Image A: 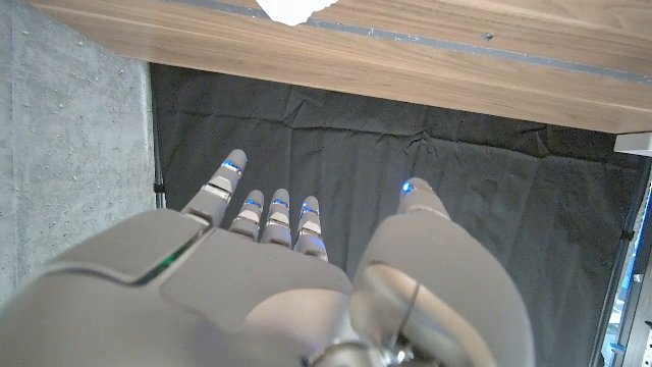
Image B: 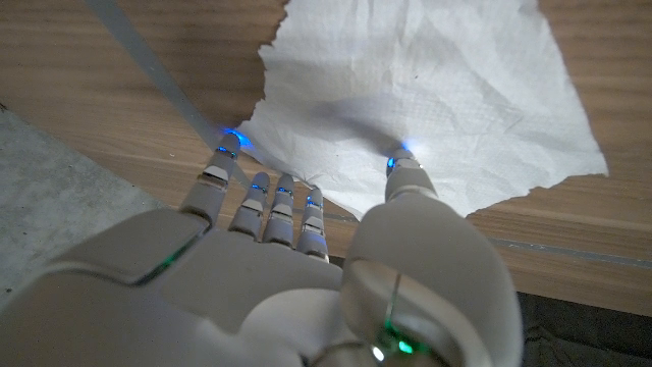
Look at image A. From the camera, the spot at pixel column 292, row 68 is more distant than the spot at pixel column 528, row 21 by 8.0 inches.
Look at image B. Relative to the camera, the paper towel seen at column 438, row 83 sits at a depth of 4.2 inches.
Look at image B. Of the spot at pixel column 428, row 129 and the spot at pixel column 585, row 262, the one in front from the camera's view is the spot at pixel column 428, row 129.
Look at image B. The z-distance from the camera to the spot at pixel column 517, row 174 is 6.1 inches.
